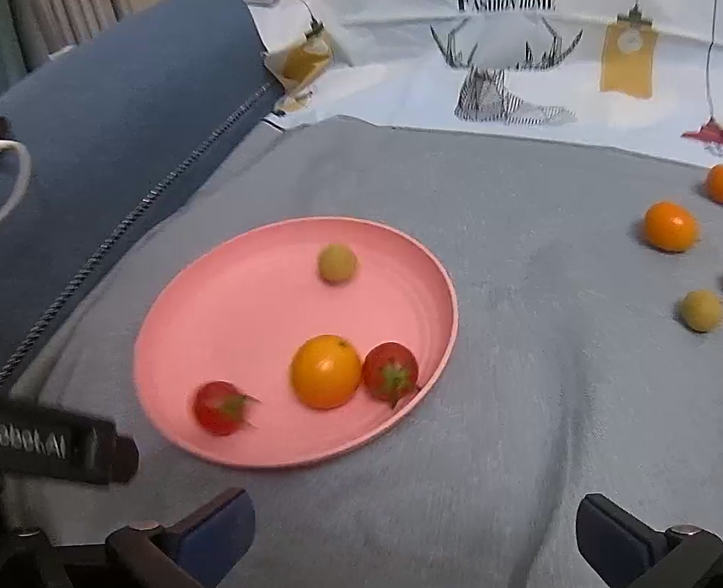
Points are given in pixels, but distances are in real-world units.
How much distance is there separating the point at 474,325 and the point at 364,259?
89 mm

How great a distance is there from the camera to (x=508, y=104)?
53.5 centimetres

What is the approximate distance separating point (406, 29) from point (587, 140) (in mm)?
278

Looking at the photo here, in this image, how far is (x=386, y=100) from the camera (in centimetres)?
57.1

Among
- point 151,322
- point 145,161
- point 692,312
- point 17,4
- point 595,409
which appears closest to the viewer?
point 595,409

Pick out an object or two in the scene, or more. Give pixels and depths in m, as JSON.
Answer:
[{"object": "round pink plate", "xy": [190, 291], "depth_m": 0.365}]

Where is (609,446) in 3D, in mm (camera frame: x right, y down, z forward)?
(125, 75, 247)

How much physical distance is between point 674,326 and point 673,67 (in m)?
0.392

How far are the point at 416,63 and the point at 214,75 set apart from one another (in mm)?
244

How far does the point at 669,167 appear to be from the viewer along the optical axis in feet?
1.409

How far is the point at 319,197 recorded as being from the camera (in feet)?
1.484

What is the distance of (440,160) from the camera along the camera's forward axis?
1.565 feet

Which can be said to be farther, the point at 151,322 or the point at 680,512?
the point at 151,322

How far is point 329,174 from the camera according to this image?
478 mm

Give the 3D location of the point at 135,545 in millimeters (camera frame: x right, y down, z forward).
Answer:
(-40, 41, 80)

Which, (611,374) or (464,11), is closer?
(611,374)

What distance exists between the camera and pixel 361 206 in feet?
1.434

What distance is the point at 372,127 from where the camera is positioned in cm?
53.4
